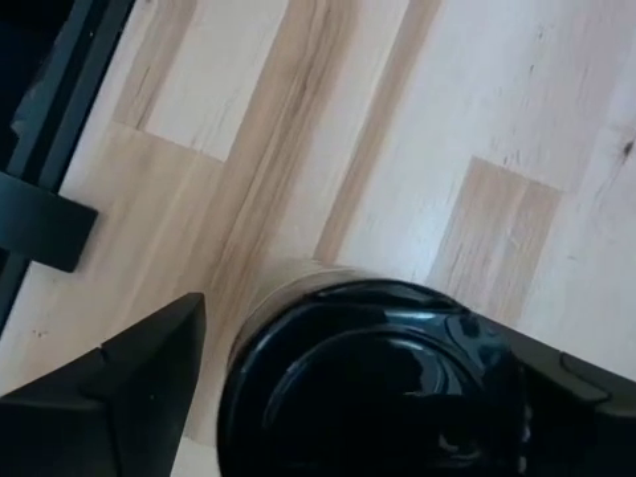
[request] how far point (530, 47) from point (69, 260)
Use inches. Number only.
[reply] 7.6
[request] Tell me the distance from the viewpoint to the pale wooden bench seen at (486, 119). Use inches. Number only.
[reply] 6.8
[request] the camera and the jar seen at (367, 384) less than 5 inches apart?
[reply] yes
